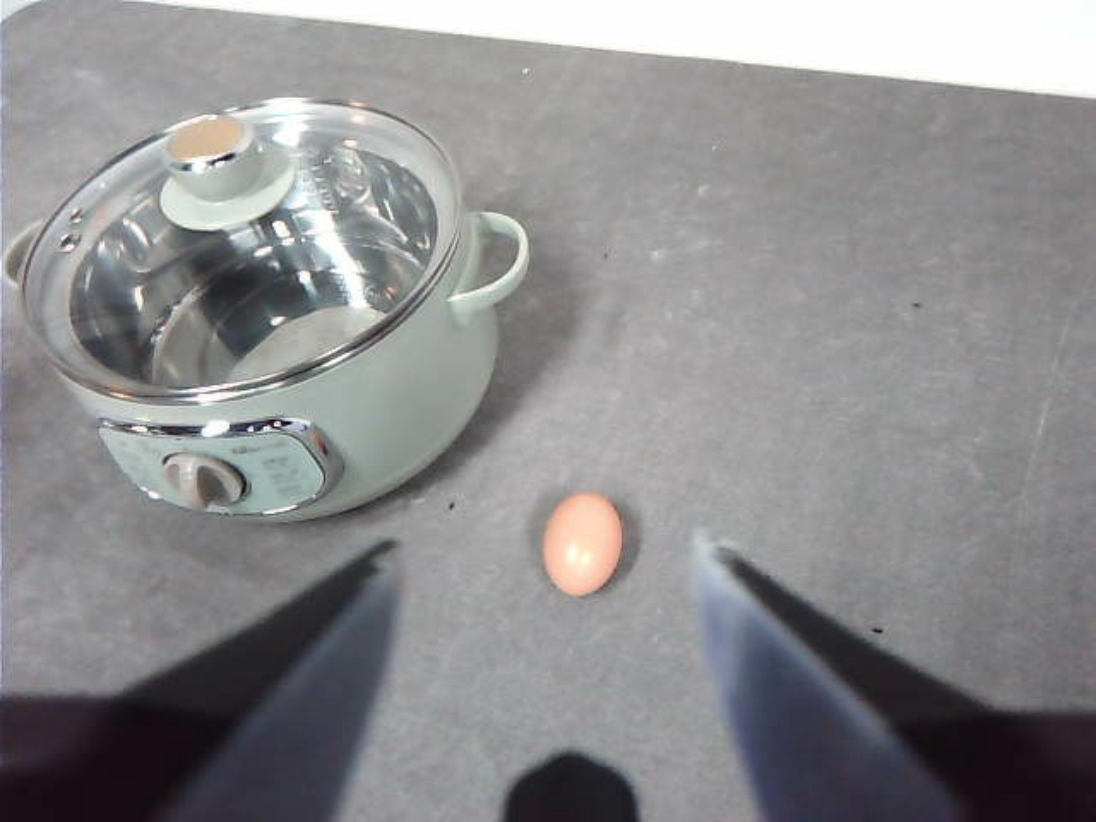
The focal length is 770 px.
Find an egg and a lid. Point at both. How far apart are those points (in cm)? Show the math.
Egg: pixel (584, 535), depth ≈ 41.3 cm
Lid: pixel (218, 281), depth ≈ 50.6 cm
Difference in the image plane ≈ 28.0 cm
Depth difference = 50.6 - 41.3 = 9.3 cm
Distance = sqrt(difference in the image plane^2 + depth difference^2) = sqrt(28.0^2 + 9.3^2) = 29.5 cm
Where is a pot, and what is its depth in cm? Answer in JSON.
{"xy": [261, 300], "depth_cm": 52.3}
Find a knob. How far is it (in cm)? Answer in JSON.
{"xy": [208, 480], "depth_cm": 38.6}
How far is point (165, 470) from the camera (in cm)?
38.6
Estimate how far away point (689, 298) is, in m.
0.56
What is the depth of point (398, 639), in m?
0.42
